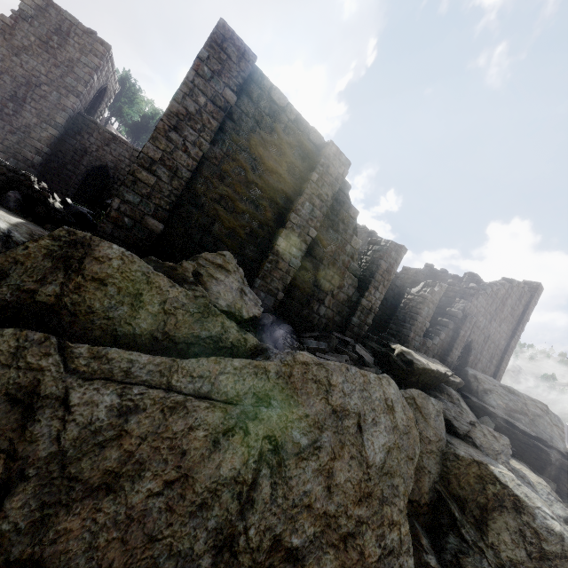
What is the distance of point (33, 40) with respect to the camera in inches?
675

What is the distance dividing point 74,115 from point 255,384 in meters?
23.3

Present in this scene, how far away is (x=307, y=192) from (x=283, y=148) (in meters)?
1.65

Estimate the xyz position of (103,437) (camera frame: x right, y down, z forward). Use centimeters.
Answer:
(-278, 235, 437)

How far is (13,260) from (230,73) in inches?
282

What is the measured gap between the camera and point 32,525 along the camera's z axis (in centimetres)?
369

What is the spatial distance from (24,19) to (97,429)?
991 inches

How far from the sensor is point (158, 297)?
616cm

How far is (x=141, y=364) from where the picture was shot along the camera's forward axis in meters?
5.15

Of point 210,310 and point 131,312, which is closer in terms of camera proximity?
point 131,312

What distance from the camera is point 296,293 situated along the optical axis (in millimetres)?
11242

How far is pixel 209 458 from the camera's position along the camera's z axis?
16.5 feet

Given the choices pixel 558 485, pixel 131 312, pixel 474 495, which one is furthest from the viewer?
pixel 558 485

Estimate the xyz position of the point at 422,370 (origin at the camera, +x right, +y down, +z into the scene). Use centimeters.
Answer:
(509, 319, 1048)

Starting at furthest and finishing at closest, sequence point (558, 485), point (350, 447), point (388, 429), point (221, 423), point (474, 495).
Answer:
point (558, 485) → point (474, 495) → point (388, 429) → point (350, 447) → point (221, 423)

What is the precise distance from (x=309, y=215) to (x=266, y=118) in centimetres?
342

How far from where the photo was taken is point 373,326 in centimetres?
2222

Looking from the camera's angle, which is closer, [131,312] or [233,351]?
[131,312]

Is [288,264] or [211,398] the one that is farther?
[288,264]

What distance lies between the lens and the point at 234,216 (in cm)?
926

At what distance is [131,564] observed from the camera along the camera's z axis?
4.07 meters

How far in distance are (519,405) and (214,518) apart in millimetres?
20295

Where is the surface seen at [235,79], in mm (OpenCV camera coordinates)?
(-1397, -5909, 8203)
